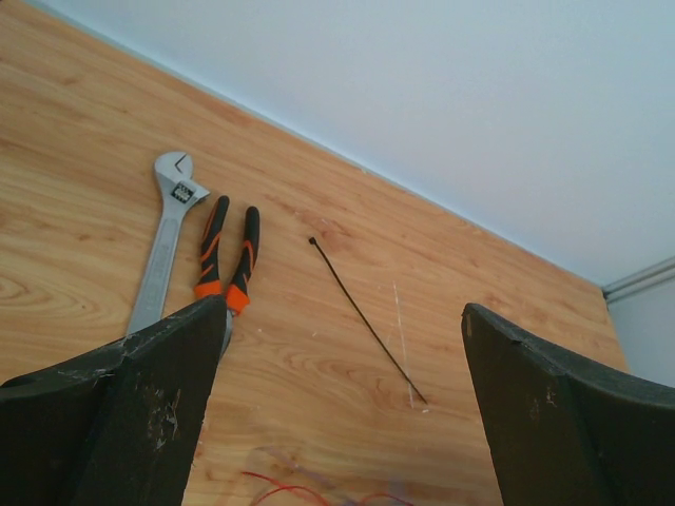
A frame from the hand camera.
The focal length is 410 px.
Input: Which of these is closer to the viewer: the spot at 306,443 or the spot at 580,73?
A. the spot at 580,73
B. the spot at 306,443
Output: B
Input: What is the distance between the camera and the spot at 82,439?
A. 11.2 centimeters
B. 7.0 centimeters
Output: B
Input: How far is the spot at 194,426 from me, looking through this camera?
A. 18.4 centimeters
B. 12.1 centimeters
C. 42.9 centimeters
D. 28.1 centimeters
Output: B
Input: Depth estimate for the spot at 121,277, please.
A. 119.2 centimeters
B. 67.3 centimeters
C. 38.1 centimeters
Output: C
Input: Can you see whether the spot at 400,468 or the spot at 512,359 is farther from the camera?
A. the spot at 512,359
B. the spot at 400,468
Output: B
